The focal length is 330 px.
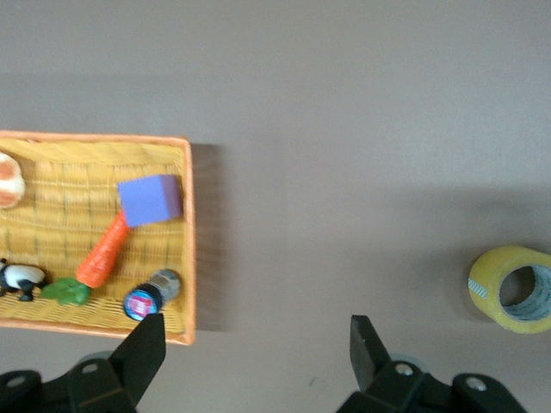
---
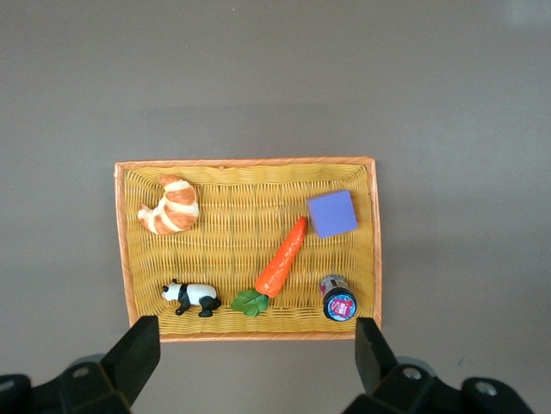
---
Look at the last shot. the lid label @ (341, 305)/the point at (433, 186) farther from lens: the point at (433, 186)
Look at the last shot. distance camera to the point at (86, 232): 57.1 centimeters
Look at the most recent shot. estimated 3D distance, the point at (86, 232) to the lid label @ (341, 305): 44.2 centimeters
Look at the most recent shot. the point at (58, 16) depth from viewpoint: 53.9 centimeters
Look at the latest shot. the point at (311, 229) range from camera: 56.0 centimeters
